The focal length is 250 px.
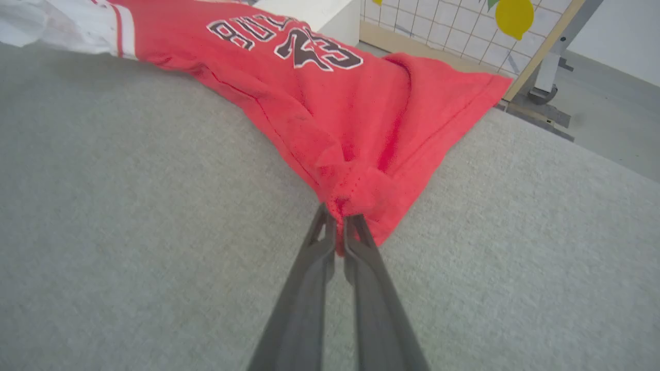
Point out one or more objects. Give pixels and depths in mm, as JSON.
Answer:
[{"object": "number", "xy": [310, 53], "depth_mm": 228}]

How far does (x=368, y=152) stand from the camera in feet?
0.565

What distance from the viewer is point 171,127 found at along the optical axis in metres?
0.209

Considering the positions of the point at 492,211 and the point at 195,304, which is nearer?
the point at 195,304

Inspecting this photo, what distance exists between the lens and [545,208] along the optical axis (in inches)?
6.94

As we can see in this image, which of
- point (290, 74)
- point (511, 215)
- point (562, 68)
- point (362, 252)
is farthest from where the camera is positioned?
point (562, 68)

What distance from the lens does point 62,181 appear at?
0.622 ft

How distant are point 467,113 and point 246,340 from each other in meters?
0.226

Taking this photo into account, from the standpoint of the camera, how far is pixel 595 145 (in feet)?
1.977

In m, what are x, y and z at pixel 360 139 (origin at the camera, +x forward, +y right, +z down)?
(0.177, 0.021, -0.031)

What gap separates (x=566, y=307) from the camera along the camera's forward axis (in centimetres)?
14.5

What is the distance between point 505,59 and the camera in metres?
0.610

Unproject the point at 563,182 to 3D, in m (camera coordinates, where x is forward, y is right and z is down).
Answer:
(0.188, 0.176, -0.002)

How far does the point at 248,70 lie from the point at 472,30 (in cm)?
62.1

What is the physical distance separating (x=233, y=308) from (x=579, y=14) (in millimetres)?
892

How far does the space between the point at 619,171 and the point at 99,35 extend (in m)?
0.454

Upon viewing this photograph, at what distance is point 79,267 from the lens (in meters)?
0.161

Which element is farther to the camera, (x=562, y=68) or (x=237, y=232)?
(x=562, y=68)
